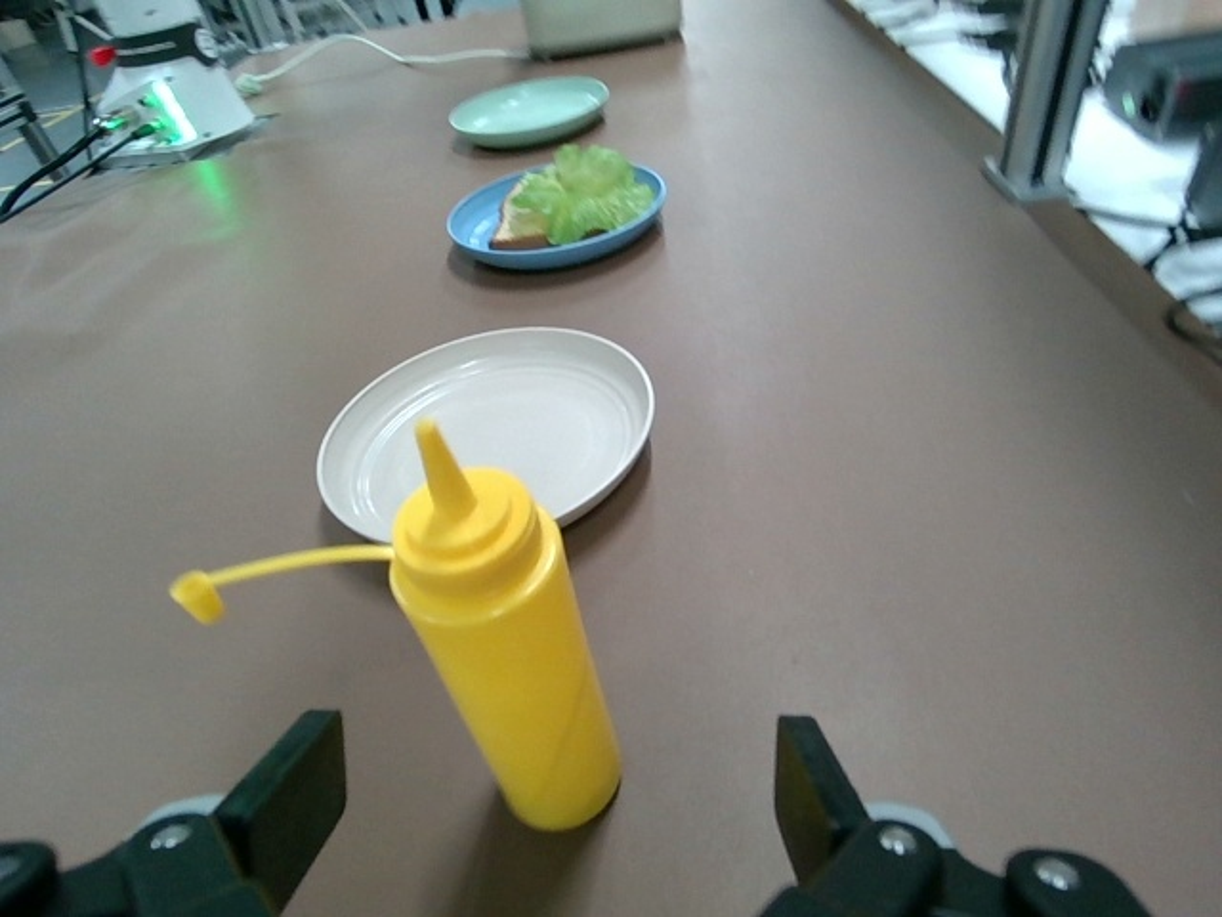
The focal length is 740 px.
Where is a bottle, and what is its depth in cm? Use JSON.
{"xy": [482, 583], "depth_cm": 17.9}
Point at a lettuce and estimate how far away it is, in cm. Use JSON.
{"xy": [587, 191], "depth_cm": 63.5}
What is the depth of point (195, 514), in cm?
44.1
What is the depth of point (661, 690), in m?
0.31
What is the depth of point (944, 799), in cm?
26.3
